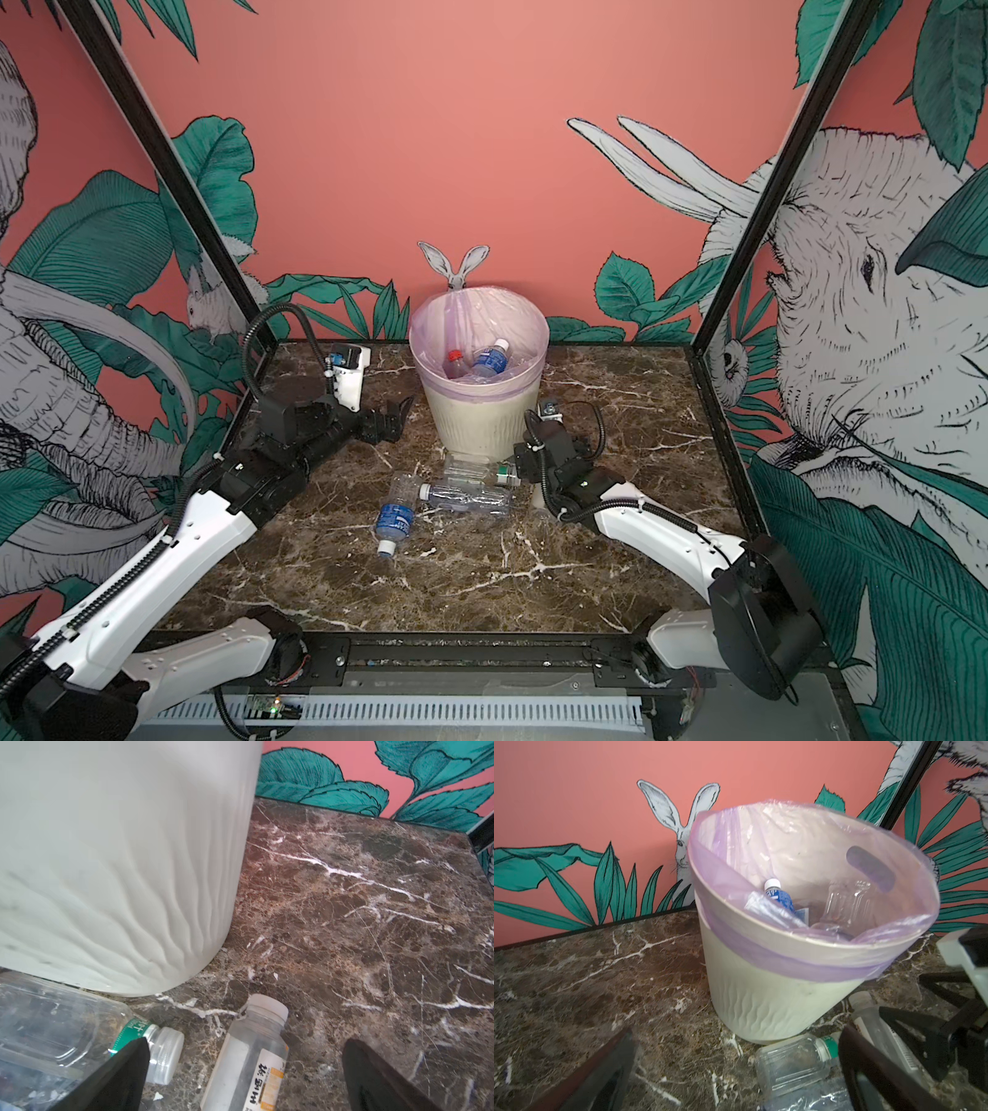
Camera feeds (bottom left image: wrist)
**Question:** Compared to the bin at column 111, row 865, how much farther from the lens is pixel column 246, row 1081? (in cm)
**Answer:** 8.5 cm

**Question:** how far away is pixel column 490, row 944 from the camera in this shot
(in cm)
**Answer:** 30.5 cm

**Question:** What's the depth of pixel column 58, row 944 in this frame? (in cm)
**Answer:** 9.1 cm

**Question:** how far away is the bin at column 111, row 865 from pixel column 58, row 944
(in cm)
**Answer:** 5.1 cm

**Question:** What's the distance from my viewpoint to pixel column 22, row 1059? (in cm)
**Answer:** 15.2 cm

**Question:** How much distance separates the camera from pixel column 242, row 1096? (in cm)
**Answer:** 15.0 cm

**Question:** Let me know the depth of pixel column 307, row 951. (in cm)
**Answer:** 27.1 cm

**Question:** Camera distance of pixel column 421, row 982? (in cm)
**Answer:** 26.7 cm

